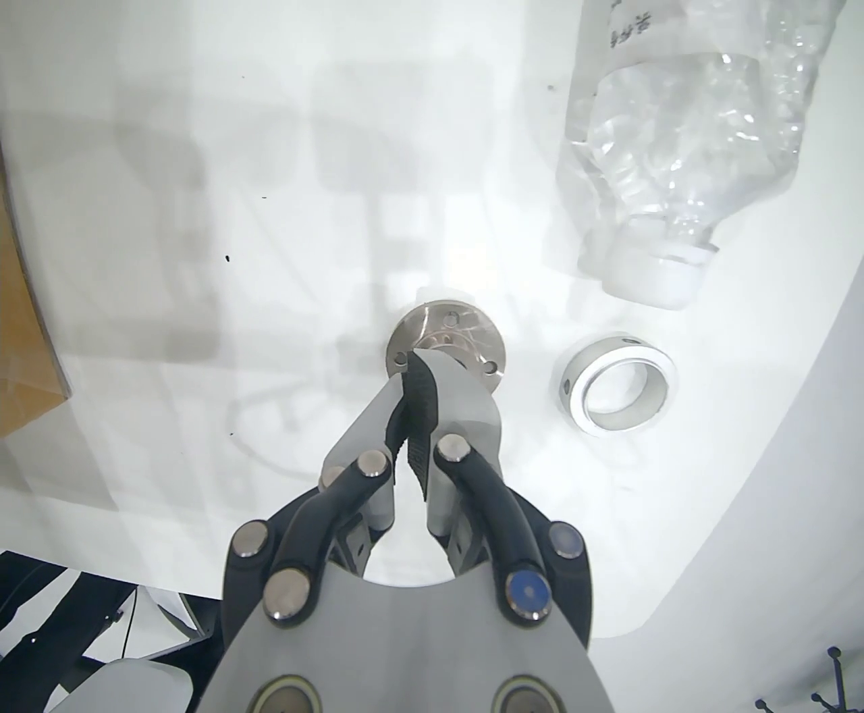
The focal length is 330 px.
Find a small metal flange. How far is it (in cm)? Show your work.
Pixel: (466, 336)
Opposite edges: (392, 333), (505, 351)
Span in pixels = √((505 − 392)² + (351 − 333)²) = 114 px
Real span ≈ 5.4 cm
Depth = focal length × real span / span in pixels = 330 × 5.4 / 114 = 15.6 cm
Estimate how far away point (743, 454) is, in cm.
17.5
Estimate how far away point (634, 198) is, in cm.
10.6
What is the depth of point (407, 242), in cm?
14.3
